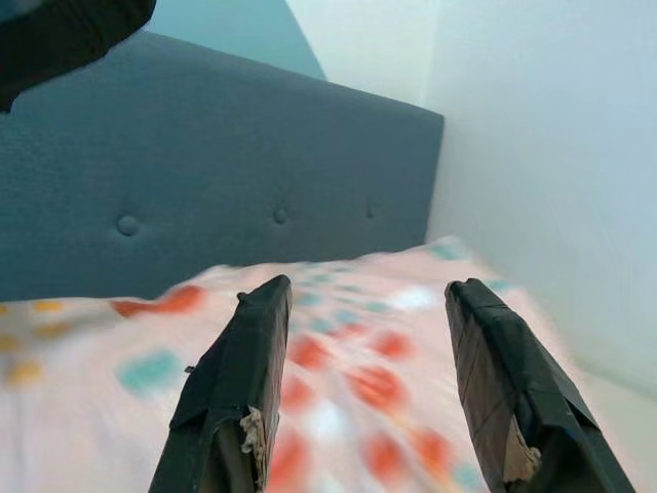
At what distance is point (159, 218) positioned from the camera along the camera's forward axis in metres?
0.482

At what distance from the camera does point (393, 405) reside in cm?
28.8

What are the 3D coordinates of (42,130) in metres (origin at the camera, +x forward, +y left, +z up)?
(0.385, 0.267, 0.102)

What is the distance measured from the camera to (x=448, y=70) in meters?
0.895

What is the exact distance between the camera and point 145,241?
47.6 centimetres

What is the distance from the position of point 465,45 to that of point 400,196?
0.352 meters

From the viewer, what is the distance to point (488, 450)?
79mm

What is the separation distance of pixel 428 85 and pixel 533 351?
0.944 metres

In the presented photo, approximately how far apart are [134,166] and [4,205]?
122 millimetres

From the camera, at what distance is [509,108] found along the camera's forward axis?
0.820 m

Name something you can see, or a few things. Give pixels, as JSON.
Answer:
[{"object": "dark blue-grey tufted headboard", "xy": [205, 194]}]

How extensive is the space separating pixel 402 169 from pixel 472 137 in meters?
0.194

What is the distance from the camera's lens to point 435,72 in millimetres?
915

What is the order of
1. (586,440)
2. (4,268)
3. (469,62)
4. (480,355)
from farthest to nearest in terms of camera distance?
1. (469,62)
2. (4,268)
3. (480,355)
4. (586,440)

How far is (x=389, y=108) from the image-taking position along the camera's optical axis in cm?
75.6

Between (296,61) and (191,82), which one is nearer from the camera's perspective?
(191,82)

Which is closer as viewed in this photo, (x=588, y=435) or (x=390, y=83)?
(x=588, y=435)

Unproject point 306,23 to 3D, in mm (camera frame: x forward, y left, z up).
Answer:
(692, 41, 363)
